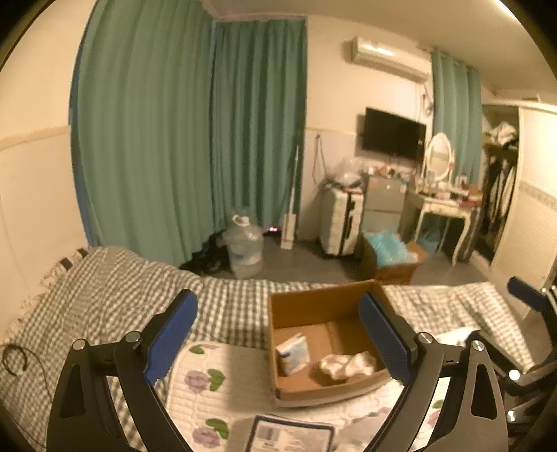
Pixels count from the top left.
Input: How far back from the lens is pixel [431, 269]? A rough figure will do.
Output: ~1.7 m.
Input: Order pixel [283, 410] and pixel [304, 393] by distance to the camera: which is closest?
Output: Pixel [304, 393].
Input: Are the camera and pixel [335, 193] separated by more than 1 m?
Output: Yes.
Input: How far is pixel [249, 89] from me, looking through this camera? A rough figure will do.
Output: ~1.7 m.
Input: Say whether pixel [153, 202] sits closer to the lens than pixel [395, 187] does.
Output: Yes.
